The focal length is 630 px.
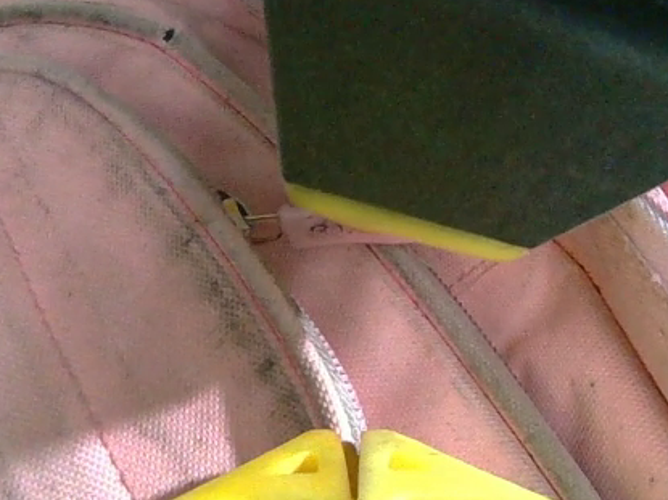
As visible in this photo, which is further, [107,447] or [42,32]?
[42,32]

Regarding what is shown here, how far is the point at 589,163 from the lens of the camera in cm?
6.8

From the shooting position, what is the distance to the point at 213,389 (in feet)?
0.34

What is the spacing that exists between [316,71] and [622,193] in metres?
0.04

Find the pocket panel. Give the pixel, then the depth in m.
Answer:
(70, 283), 0.110 m

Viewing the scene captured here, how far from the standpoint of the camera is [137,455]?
0.10 metres

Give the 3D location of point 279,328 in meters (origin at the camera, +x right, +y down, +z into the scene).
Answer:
(-0.009, 0.013, 0.104)

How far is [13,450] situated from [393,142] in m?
0.08

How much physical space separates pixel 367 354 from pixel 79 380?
49 mm

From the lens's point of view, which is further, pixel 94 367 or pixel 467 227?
pixel 94 367

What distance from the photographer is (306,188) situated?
7.5 cm

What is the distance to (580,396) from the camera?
10.9 cm

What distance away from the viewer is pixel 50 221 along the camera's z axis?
11.5 cm

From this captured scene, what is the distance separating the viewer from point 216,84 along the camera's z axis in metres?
0.14

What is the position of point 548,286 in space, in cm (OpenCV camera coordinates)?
(4.0, 0.7, 11.5)

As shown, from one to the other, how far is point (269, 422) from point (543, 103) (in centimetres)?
6.5

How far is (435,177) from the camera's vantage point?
7.1 cm

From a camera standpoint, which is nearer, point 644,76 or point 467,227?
point 644,76
